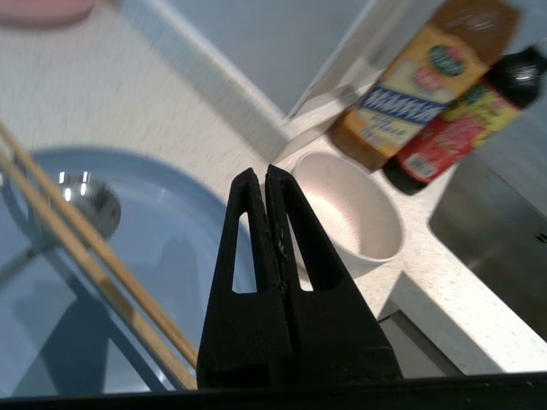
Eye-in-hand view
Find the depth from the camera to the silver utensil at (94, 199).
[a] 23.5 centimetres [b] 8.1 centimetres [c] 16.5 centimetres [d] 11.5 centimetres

a

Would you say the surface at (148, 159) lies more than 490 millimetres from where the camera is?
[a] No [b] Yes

a

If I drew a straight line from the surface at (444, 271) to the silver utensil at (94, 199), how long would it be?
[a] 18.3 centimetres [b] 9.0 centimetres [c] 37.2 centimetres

c

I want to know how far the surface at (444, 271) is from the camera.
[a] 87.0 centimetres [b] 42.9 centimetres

b

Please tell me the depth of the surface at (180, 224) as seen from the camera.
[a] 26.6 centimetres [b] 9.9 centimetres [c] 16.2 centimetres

a

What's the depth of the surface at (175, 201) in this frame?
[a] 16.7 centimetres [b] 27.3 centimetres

b

